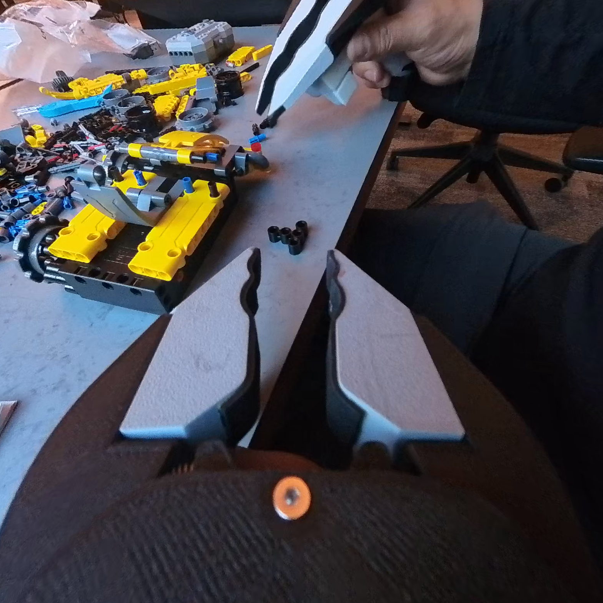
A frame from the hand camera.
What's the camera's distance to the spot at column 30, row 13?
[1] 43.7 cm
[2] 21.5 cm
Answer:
[1]
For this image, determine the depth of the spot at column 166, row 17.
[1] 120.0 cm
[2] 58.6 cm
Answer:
[2]
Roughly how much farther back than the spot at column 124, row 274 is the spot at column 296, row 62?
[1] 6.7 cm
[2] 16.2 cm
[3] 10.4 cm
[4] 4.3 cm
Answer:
[1]
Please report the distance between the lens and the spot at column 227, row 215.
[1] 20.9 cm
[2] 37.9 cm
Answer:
[1]
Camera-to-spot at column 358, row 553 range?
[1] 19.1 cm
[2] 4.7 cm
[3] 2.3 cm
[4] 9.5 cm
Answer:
[2]
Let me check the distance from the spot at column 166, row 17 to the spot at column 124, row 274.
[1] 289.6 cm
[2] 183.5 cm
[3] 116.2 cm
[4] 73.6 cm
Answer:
[4]
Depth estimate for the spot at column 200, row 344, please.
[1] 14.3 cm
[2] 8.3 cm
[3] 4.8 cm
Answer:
[2]
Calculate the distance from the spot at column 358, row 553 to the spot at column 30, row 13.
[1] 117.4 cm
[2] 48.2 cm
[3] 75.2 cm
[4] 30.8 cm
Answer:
[3]
